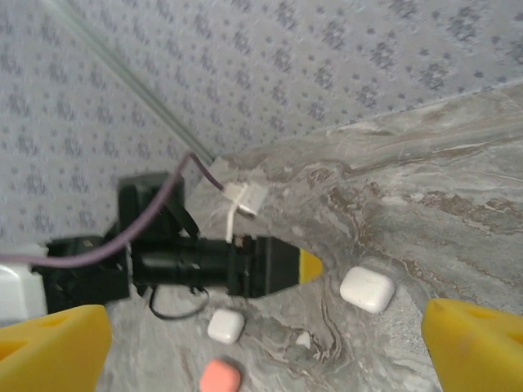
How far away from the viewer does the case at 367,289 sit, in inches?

14.0 inches

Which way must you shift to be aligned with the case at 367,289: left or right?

right

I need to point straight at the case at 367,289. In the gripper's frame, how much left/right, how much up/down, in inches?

right by 4.6 inches, then down by 6.8 inches

